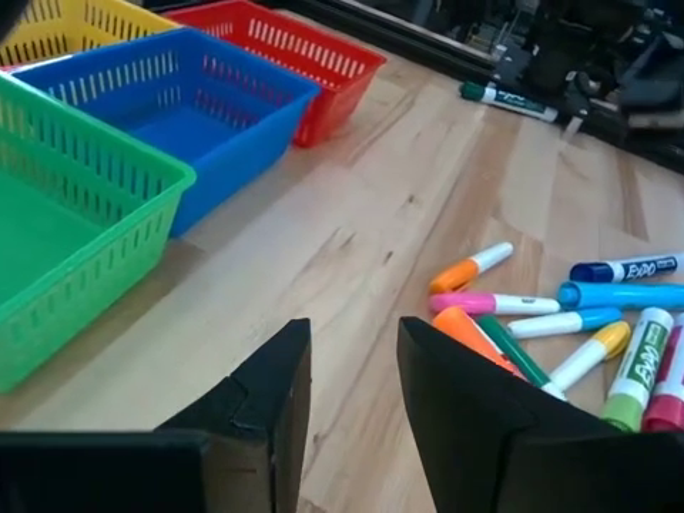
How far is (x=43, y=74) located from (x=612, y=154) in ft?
1.83

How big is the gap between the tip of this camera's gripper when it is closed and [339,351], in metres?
0.12

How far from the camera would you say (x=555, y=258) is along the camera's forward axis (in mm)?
342

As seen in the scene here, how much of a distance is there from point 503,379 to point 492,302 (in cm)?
20.1

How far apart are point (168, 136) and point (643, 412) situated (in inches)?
12.82

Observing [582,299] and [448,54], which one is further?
[448,54]

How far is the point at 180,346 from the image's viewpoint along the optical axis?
0.655ft

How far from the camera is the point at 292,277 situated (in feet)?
0.83

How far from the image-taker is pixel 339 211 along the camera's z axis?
31.1 centimetres

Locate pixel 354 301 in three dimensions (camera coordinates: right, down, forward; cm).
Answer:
(0.6, 2.4, 25.2)

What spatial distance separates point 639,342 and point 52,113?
329 millimetres

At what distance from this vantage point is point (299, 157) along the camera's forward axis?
1.146 ft

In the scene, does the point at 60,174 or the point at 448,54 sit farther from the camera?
the point at 448,54

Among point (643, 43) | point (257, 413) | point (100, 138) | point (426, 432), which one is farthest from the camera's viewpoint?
point (643, 43)

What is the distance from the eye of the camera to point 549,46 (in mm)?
557

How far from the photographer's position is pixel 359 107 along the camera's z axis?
0.45m

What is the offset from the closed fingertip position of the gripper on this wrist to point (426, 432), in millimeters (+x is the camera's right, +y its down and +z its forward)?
(12, 13, -21)

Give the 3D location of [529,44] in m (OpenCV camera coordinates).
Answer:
(0.230, -0.261, 0.582)

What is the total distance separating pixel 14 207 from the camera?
0.734 ft

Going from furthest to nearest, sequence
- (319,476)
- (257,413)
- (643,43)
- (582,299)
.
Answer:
(643,43) → (582,299) → (319,476) → (257,413)

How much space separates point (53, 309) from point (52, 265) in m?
0.06

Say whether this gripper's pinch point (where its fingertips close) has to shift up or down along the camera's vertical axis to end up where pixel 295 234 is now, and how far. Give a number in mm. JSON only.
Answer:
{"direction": "up", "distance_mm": 33}

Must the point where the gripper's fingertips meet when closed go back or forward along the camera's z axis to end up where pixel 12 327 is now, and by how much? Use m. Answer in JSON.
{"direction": "forward", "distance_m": 0.027}

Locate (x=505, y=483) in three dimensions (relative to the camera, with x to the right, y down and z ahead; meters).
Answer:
(0.021, 0.030, 0.061)

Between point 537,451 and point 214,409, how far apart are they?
41 mm

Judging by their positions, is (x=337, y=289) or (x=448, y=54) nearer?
(x=337, y=289)

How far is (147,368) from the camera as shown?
18.7 centimetres
